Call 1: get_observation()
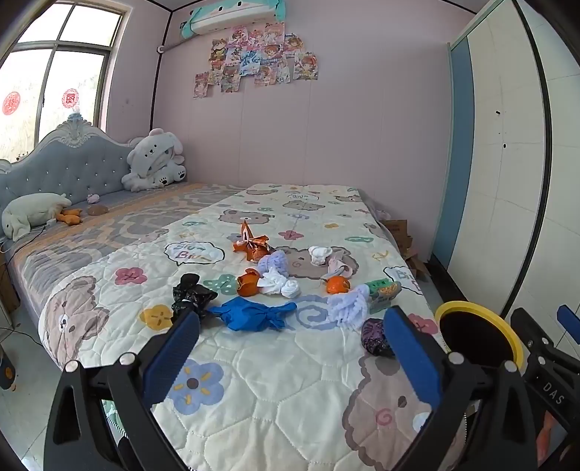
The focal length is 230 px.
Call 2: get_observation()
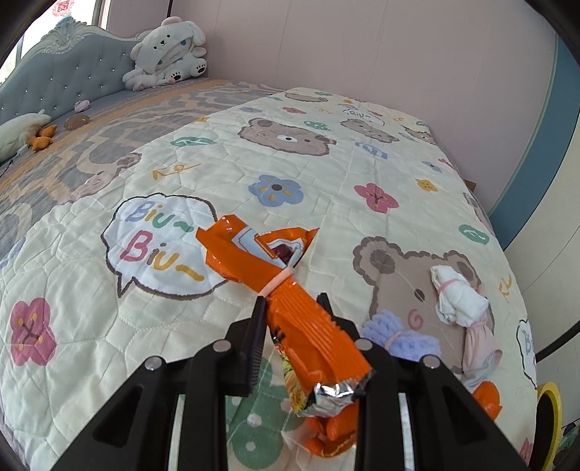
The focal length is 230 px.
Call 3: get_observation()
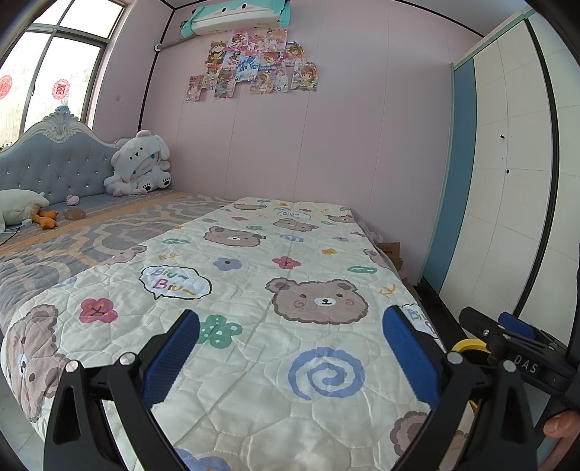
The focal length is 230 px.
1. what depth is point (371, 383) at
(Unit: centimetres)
26.1
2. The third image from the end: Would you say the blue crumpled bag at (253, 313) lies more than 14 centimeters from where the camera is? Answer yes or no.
yes
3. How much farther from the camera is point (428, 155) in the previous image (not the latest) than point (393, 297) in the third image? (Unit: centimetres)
15.2
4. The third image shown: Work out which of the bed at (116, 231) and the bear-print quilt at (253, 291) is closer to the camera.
bear-print quilt
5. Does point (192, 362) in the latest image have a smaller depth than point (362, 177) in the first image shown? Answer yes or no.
yes
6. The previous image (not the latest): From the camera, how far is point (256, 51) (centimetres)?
122.0
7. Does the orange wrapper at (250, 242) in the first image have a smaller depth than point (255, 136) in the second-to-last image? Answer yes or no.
no
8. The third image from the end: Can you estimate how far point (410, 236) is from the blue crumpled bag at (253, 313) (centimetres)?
184.0
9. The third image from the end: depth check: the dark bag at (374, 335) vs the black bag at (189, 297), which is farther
black bag
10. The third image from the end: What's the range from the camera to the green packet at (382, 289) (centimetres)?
39.5
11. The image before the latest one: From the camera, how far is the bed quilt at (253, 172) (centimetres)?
35.6
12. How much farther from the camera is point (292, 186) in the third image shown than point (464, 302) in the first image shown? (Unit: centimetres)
135.9
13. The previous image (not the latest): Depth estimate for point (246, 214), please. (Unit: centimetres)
27.7
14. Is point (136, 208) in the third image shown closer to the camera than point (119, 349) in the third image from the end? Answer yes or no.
no
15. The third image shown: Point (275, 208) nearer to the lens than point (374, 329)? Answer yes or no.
no
